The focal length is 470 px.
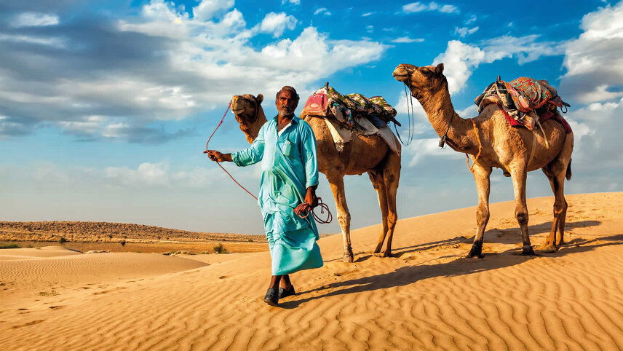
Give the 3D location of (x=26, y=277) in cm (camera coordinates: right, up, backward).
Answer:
(-889, -317, -1466)

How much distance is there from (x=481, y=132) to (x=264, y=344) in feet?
20.5

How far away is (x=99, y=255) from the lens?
1956cm

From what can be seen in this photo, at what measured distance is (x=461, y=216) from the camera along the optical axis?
67.7 ft

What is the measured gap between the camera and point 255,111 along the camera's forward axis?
28.4ft

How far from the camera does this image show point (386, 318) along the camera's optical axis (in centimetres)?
568

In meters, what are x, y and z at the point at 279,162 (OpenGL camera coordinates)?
(-0.41, 0.17, -6.00)

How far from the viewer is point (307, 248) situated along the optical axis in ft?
19.5

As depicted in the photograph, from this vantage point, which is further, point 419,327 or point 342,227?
point 342,227

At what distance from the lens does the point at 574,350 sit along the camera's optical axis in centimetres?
491

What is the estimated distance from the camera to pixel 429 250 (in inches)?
420

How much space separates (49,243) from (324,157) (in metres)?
39.3

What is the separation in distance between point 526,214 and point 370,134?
135 inches

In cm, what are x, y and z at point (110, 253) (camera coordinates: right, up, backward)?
(-869, -339, -2036)

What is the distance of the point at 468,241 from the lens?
13.2 meters

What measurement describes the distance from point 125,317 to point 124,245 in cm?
3691

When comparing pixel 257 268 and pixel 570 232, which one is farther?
pixel 570 232

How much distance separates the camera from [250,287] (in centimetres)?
789

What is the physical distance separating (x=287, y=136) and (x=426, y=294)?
9.89 feet

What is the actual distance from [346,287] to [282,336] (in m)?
2.19

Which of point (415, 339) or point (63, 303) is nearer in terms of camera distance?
point (415, 339)

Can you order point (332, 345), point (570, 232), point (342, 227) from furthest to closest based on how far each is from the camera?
point (570, 232) → point (342, 227) → point (332, 345)

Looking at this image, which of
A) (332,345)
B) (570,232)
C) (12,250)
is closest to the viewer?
(332,345)
